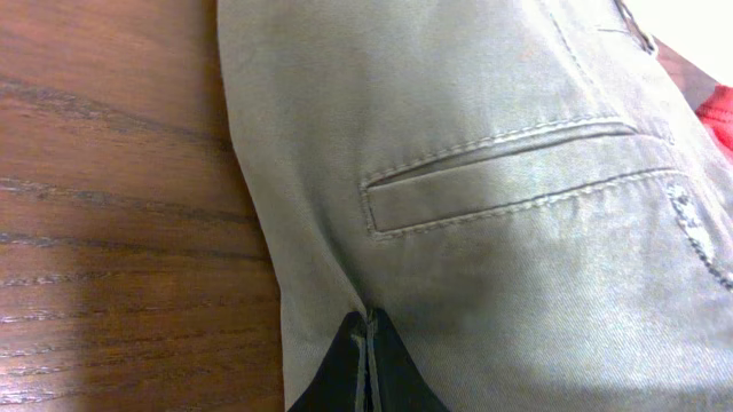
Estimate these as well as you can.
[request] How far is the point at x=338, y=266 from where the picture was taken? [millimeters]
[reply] 104 mm.
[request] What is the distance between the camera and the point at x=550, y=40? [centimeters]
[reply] 11 cm.
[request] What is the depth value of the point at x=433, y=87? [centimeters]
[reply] 10 cm.
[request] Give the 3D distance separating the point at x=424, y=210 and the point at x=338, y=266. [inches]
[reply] 1 in.
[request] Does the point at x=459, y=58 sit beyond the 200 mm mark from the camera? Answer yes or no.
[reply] No.
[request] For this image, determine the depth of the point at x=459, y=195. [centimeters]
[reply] 10 cm.
